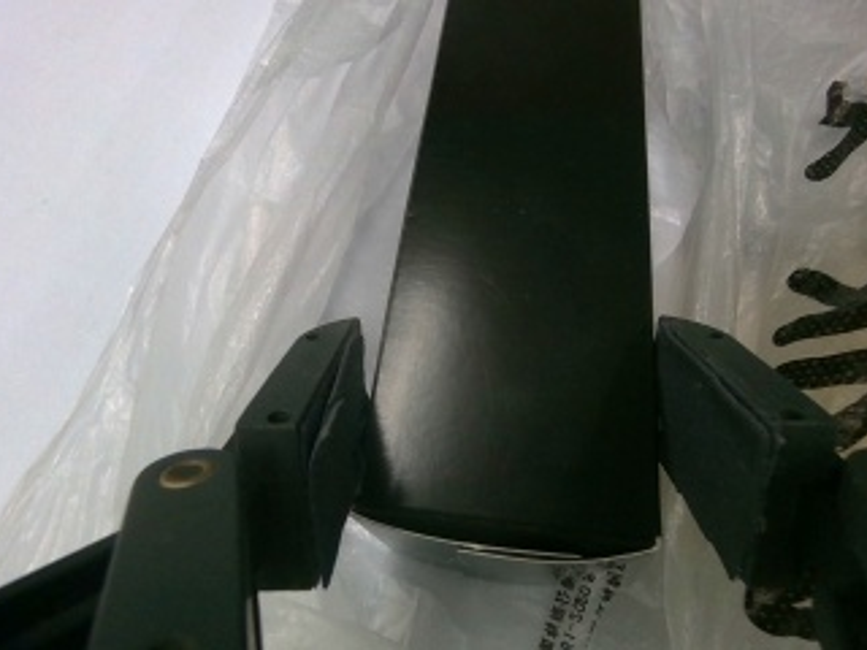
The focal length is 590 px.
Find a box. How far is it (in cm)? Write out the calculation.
Pixel: (526, 201)
Opposite edges: (394, 278), (648, 278)
Apparent size = 648 - 394 = 254 px
Actual size ≈ 4.2 cm
Distance = focal length × actual size / apparent size = 590 × 4.2 / 254 = 9.8 cm
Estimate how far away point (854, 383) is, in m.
0.09
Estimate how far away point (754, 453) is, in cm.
6.9
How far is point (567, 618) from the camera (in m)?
0.14
